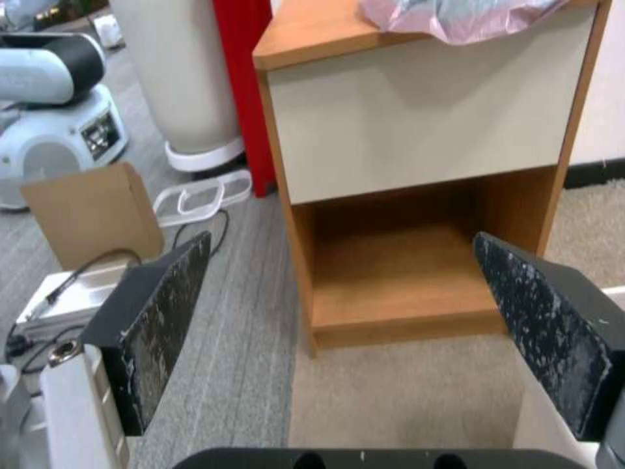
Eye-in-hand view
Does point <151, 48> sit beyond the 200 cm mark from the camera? No.
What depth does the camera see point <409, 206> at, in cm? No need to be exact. About 77 cm.
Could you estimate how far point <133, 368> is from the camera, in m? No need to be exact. About 0.08 m.
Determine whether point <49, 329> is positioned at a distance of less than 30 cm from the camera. No.
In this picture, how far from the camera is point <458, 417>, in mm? About 515 mm.
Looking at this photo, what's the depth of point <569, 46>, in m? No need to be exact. About 0.35 m.
